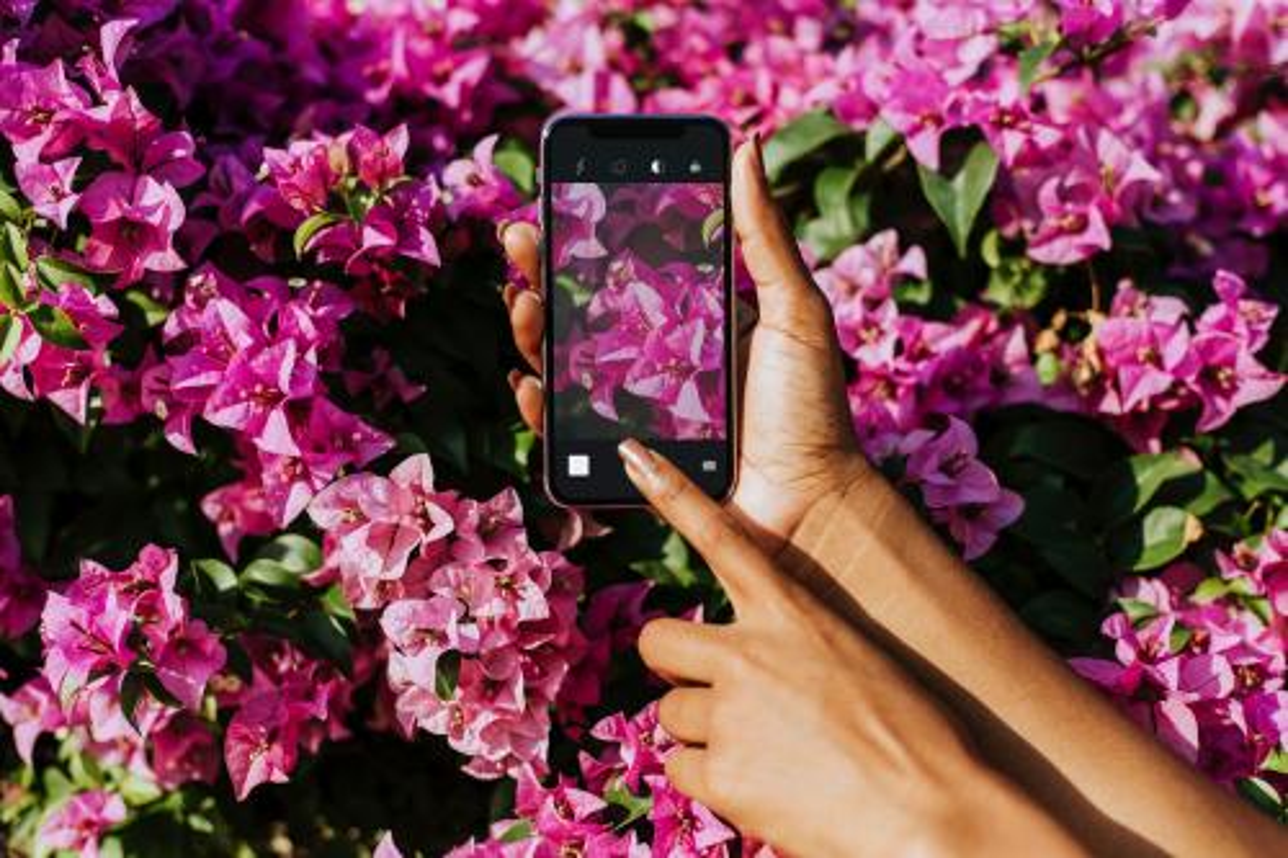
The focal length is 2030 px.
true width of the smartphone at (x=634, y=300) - 7.2 cm
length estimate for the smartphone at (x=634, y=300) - 14.8 cm
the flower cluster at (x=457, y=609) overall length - 13.0 cm
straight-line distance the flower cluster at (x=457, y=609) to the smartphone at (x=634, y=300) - 14.0 cm
